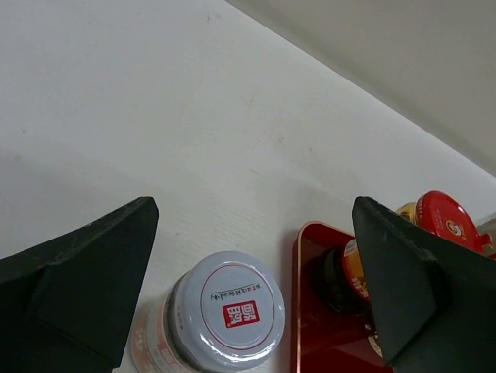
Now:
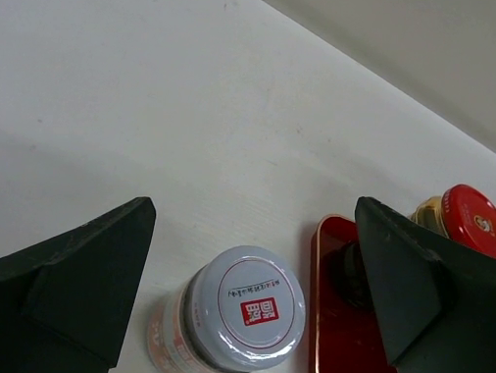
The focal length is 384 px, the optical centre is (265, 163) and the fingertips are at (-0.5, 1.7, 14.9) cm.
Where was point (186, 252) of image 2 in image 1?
[169, 259]
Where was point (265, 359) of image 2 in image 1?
[246, 361]
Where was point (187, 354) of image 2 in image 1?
[171, 358]
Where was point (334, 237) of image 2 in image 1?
[315, 243]
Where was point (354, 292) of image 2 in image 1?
[335, 296]
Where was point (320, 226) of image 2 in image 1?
[301, 232]
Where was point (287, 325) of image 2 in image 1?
[268, 327]
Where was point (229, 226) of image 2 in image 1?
[212, 233]
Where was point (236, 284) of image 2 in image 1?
[218, 288]
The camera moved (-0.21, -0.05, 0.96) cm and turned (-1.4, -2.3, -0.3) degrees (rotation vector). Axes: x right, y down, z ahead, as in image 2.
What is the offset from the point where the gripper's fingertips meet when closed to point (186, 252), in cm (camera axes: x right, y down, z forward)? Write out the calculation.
Match in image 1: (169, 259)
Lens distortion: small
With the camera's turn undone = (169, 259) rotated by (1.4, 2.3, 0.3) degrees = (185, 248)
Shift in y = 248 - 252 = -4 px, too small to triangulate
Depth ~ 29.1 cm
Right of the camera = (x - centre x) * depth / focal length = (186 - 265) * 29.1 / 384 = -6.0 cm
Down from the camera = (y - centre y) * depth / focal length = (252 - 163) * 29.1 / 384 = 6.7 cm
From the fingertips = (right, down, depth) - fingertips = (-6.0, 6.7, 29.1) - (-0.5, 1.7, 14.9) = (-5.5, 5.0, 14.2) cm
Between the fingers? no
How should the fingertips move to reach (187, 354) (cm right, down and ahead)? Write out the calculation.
Match in image 1: (171, 358)
Lens distortion: small
With the camera's turn undone = (171, 358) rotated by (1.4, 2.3, 0.3) degrees = (187, 344)
Shift in y = 344 - 354 = -10 px
Pixels from centre = 344 - 163 = 181 px
Depth = (focal length * move down - pixels from centre * move ahead) / shift = (384 * (-0.05) - 181 * 0.96) / (-10) = (-19.2 - 173.76) / (-10) = -192.96 / (-10) = 19.3 cm
Right of the camera = (x - centre x) * depth / focal length = (187 - 265) * 19.3 / 384 = -3.9 cm
Down from the camera = (y - centre y) * depth / focal length = (354 - 163) * 19.3 / 384 = 9.6 cm
From the fingertips = (right, down, depth) - fingertips = (-3.9, 9.6, 19.3) - (-0.5, 1.7, 14.9) = (-3.4, 7.9, 4.4) cm
Between the fingers? no
